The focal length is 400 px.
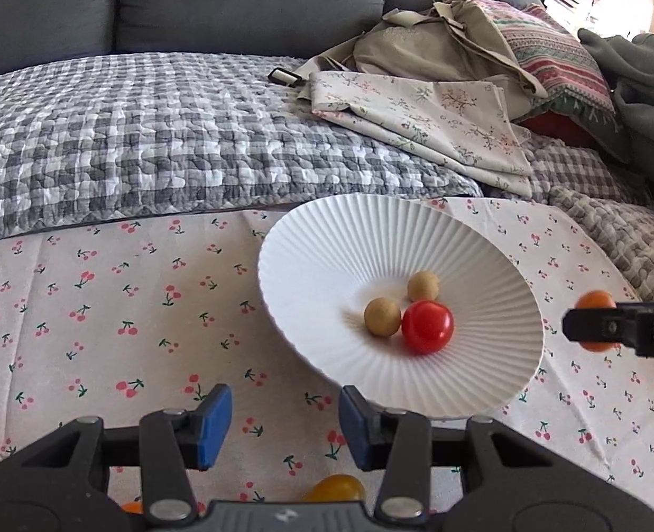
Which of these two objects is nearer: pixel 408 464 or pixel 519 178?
pixel 408 464

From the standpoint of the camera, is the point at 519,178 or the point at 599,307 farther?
the point at 519,178

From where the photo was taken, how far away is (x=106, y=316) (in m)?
0.247

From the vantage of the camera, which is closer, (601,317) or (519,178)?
(601,317)

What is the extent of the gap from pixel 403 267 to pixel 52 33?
2.673 feet

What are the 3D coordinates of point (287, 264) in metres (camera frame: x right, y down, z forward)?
(-0.027, -0.001, 0.275)

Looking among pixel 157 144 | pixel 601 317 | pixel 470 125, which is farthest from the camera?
pixel 470 125

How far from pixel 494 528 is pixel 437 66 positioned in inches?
28.16

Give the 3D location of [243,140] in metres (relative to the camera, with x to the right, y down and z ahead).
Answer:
(-0.081, -0.127, 0.376)

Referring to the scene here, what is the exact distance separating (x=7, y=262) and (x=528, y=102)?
75.6cm

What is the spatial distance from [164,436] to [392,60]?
2.331 ft

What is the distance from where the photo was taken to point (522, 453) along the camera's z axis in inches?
2.94

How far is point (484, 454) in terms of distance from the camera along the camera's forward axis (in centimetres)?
7.3

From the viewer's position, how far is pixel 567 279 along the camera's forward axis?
379 mm

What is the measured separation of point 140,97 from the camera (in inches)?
16.02

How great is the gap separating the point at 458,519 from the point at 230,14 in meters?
0.843

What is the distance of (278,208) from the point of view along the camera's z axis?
14.77 inches

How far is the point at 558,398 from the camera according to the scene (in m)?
0.265

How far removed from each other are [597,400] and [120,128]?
512 millimetres

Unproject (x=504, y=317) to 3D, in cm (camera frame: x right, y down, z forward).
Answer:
(13.9, 3.7, 28.3)

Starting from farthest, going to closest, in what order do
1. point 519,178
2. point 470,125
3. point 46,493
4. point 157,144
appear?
point 470,125 > point 519,178 > point 157,144 > point 46,493

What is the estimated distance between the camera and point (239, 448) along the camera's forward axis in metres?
0.199

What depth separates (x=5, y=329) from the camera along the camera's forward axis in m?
0.217
